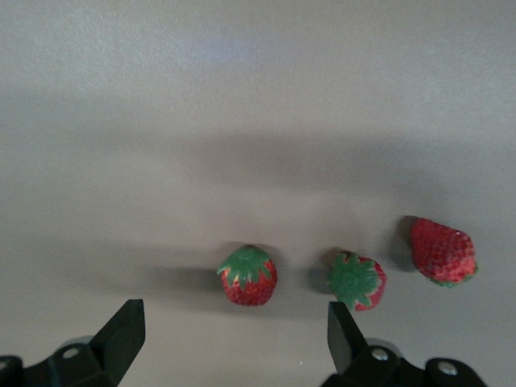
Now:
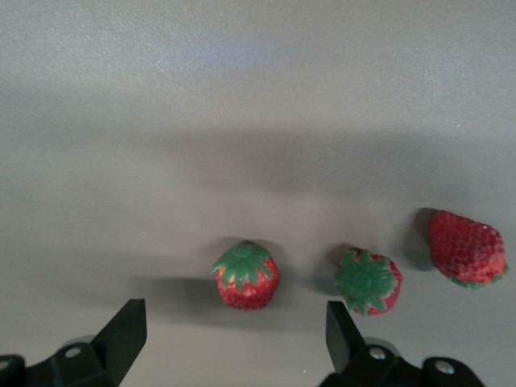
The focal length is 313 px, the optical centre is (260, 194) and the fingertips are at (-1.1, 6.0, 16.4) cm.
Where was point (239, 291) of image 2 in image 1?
[243, 290]
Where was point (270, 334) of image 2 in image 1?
[269, 327]
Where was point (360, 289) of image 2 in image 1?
[349, 288]
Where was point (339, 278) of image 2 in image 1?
[331, 278]
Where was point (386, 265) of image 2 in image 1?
[372, 267]
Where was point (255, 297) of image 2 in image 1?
[256, 295]
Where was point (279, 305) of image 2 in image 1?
[277, 302]
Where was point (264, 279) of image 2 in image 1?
[264, 279]
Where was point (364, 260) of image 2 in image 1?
[352, 262]
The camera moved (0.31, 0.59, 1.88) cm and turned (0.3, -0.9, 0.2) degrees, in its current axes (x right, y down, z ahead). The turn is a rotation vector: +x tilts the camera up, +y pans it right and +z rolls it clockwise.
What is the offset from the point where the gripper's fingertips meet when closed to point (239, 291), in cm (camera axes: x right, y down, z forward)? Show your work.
In image 1: (243, 290)
Lens distortion: small
With the camera's turn undone = (243, 290) rotated by (-0.3, 0.9, -0.2) degrees = (248, 292)
Disparity in x = 248 - 239 = 9 px, too small to triangulate
Estimated depth ~ 14.5 cm
Right of the camera = (x - centre x) * depth / focal length = (239 - 260) * 14.5 / 313 = -1.0 cm
Down from the camera = (y - centre y) * depth / focal length = (291 - 194) * 14.5 / 313 = 4.5 cm
From the fingertips = (right, down, depth) - fingertips = (-1.0, 4.5, 14.5) - (-1.1, 6.0, 16.4) = (0.1, -1.5, -1.9) cm
Between the fingers? maybe
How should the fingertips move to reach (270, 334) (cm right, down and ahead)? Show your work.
In image 1: (269, 327)
Lens distortion: small
With the camera's turn undone = (269, 327) rotated by (-0.3, 0.9, -0.2) degrees = (274, 329)
Disparity in y = 329 - 334 = -5 px, too small to triangulate
Estimated depth ~ 17.9 cm
Right of the camera = (x - centre x) * depth / focal length = (270 - 260) * 17.9 / 313 = 0.6 cm
Down from the camera = (y - centre y) * depth / focal length = (334 - 194) * 17.9 / 313 = 8.0 cm
From the fingertips = (right, down, depth) - fingertips = (0.6, 8.0, 17.9) - (-1.1, 6.0, 16.4) = (1.7, 2.0, 1.5) cm
Between the fingers? no
